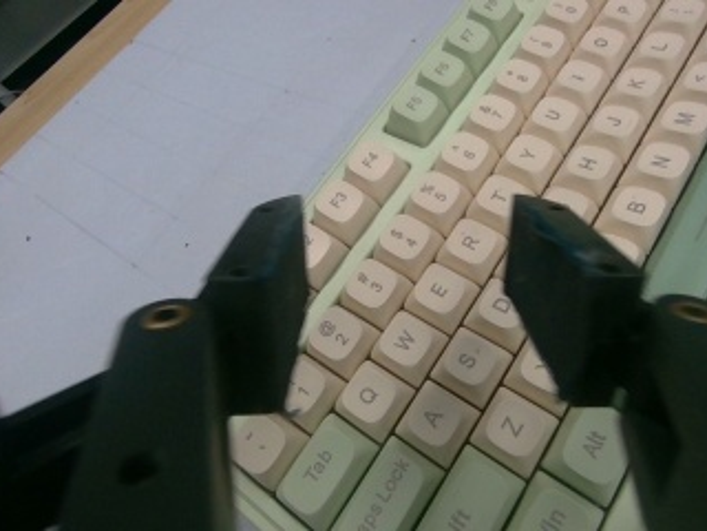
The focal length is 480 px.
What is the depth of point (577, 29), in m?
0.180
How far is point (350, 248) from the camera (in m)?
0.166
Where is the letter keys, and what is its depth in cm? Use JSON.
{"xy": [434, 293], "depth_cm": 14.6}
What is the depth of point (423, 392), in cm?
13.7
